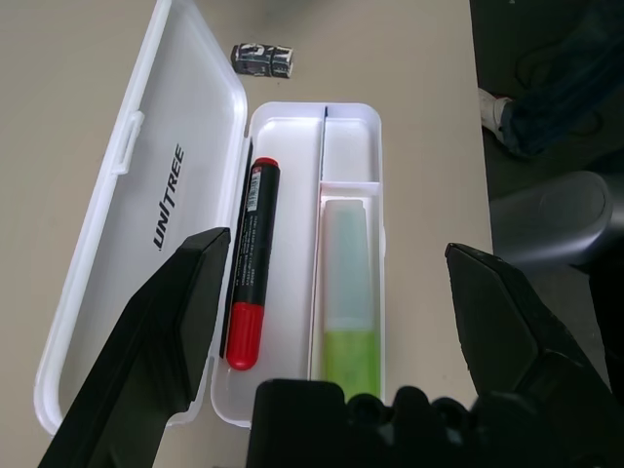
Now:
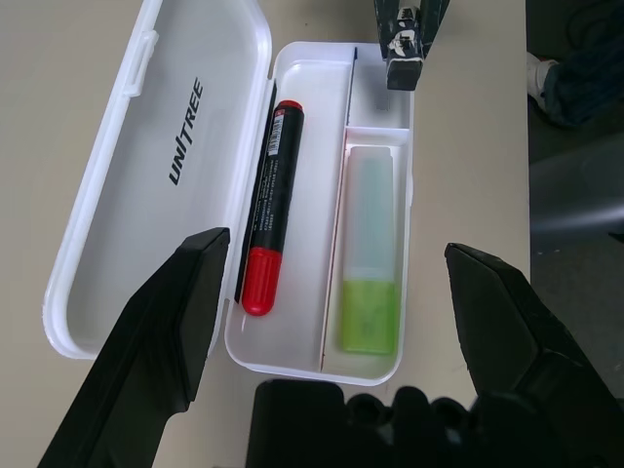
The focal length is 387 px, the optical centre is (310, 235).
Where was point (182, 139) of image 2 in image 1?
[165, 204]
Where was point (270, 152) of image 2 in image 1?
[249, 208]
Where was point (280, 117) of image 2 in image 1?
[257, 174]
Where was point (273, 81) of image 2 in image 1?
[249, 139]
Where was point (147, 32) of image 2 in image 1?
[133, 113]
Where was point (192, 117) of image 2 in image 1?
[174, 181]
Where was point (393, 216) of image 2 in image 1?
[368, 266]
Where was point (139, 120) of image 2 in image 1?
[126, 192]
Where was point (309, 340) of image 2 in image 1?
hidden
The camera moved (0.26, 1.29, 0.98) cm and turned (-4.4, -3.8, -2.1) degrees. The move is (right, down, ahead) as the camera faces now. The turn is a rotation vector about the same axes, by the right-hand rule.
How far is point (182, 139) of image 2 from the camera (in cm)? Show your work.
In image 1: (165, 204)
Lens distortion: small
With the camera's turn undone = (165, 204) rotated by (4.4, 3.8, 2.1) degrees = (194, 170)
Disparity in y = 170 - 139 = 31 px
Pixels from centre = 170 - 235 = -65 px
Depth = (focal length · move down - pixels from centre · move ahead) / disparity = (387 · 1.29 - (-65) · 0.98) / 31 = (499.23 - (-63.7)) / 31 = 562.93 / 31 = 18.2 cm
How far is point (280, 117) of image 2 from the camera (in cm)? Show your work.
In image 1: (257, 174)
Lens distortion: small
With the camera's turn undone = (257, 174) rotated by (4.4, 3.8, 2.1) degrees = (285, 142)
Disparity in y = 142 - 117 = 25 px
Pixels from centre = 142 - 235 = -93 px
Depth = (focal length · move down - pixels from centre · move ahead) / disparity = (387 · 1.29 - (-93) · 0.98) / 25 = (499.23 - (-91.14)) / 25 = 590.37 / 25 = 23.6 cm
